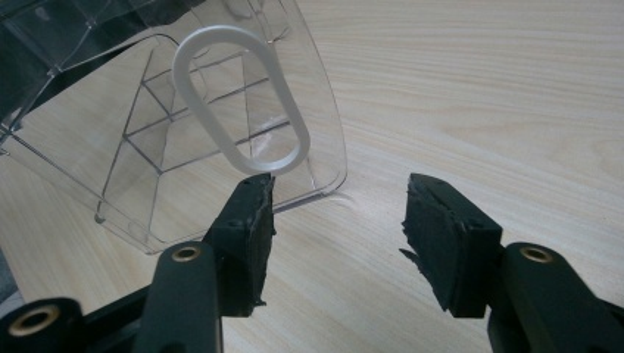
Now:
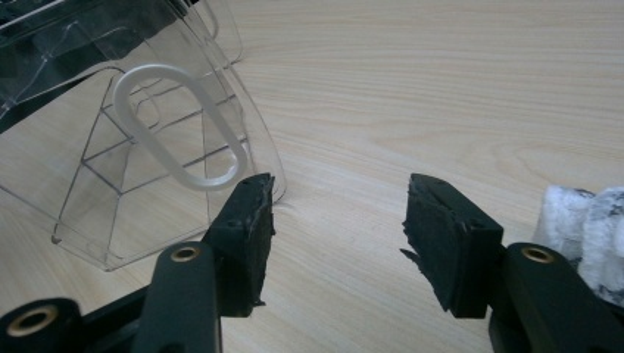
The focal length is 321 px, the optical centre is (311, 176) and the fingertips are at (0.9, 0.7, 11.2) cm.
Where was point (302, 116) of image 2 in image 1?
[358, 99]
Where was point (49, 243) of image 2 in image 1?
[91, 221]
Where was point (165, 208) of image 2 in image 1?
[208, 190]
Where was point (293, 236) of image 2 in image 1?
[351, 230]
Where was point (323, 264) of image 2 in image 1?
[379, 260]
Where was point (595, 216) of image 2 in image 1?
out of view
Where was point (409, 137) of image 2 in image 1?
[486, 127]
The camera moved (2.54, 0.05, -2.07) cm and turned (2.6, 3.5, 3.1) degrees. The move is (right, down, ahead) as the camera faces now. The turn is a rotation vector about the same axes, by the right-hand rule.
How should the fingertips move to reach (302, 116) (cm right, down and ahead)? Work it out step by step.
Match in image 1: (358, 99)
Lens distortion: small
With the camera's turn undone = (358, 99) rotated by (-2.6, -3.5, -3.1) degrees = (334, 113)
Disparity in x = 334 - 302 = 32 px
Pixels from centre = 334 - 311 = 23 px
Depth = (focal length · move right - pixels from centre · move ahead) / disparity = (321 · 2.54 - 23 · (-2.07)) / 32 = (815.34 - (-47.61)) / 32 = 862.95 / 32 = 27.0 cm
Right of the camera = (x - centre x) · depth / focal length = (302 - 311) · 27.0 / 321 = -0.8 cm
Down from the camera = (y - centre y) · depth / focal length = (116 - 176) · 27.0 / 321 = -5.0 cm
From the fingertips = (right, down, depth) - fingertips = (-0.8, -5.0, 27.0) - (0.9, 0.7, 11.2) = (-1.7, -5.7, 15.8) cm
Between the fingers? no
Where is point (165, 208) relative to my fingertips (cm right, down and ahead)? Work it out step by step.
Match in image 1: (208, 190)
Lens distortion: small
With the camera's turn undone = (208, 190) rotated by (-2.6, -3.5, -3.1) degrees = (187, 211)
Disparity in x = 187 - 165 = 22 px
Pixels from centre = 187 - 311 = -124 px
Depth = (focal length · move right - pixels from centre · move ahead) / disparity = (321 · 2.54 - (-124) · (-2.07)) / 22 = (815.34 - 256.68) / 22 = 558.66 / 22 = 25.4 cm
Right of the camera = (x - centre x) · depth / focal length = (165 - 311) · 25.4 / 321 = -11.6 cm
Down from the camera = (y - centre y) · depth / focal length = (208 - 176) · 25.4 / 321 = 2.5 cm
From the fingertips = (right, down, depth) - fingertips = (-11.6, 2.5, 25.4) - (0.9, 0.7, 11.2) = (-12.5, 1.8, 14.2) cm
Between the fingers? no
